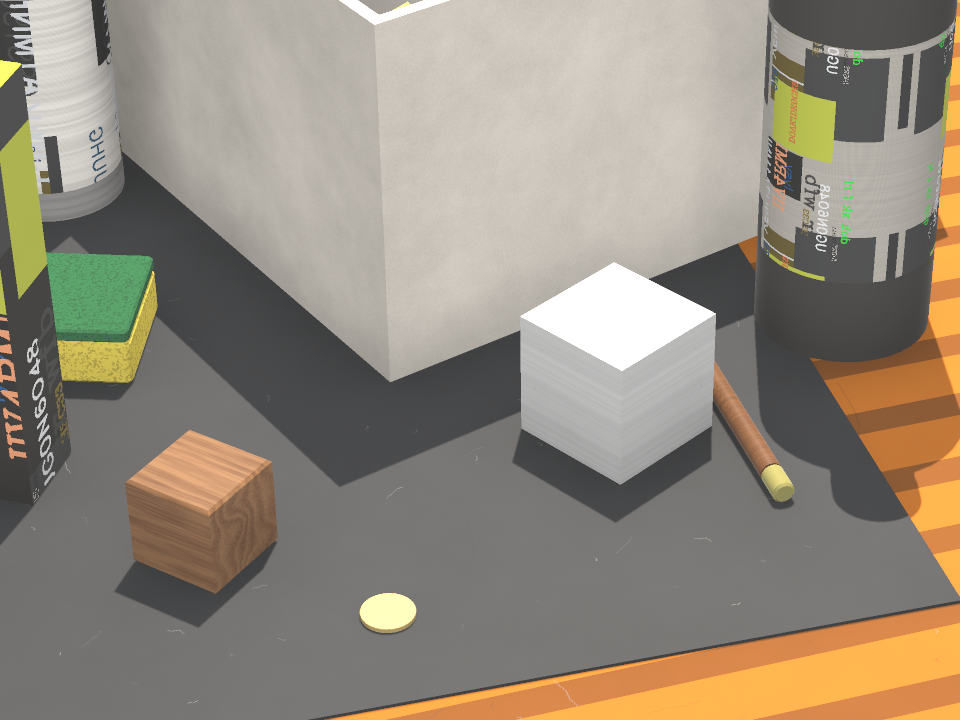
Depth to pixel (733, 2), please. In inches, please.
46 inches
Depth estimate for the coin @ (388, 613), please. In inches, please.
40 inches
How long would a straight line from the coin @ (388, 613) to the cube @ (617, 371) be, in inches?
5 inches
Need depth of pixel (202, 480) from the camera. In inches, please.
41 inches
Give me the depth of the cube @ (617, 371). In inches, please.
42 inches
